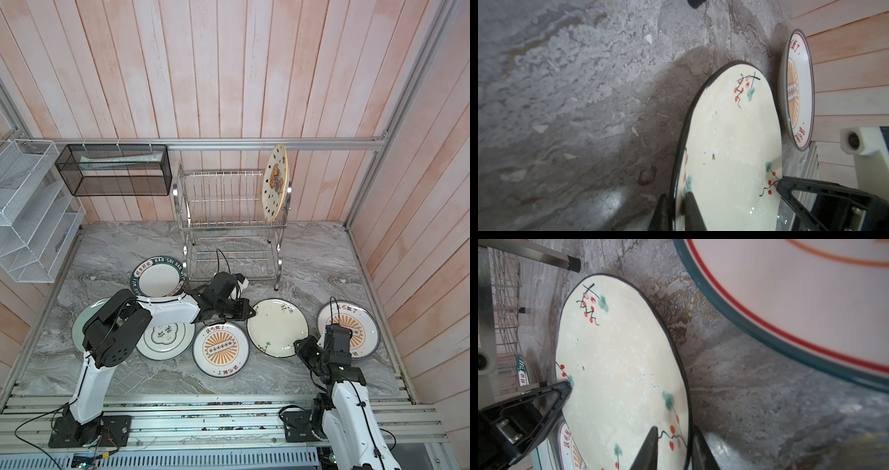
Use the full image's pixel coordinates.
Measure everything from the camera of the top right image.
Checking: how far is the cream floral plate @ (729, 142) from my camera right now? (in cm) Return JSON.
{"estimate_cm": 15.2}
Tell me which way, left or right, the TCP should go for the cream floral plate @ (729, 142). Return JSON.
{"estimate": "right"}
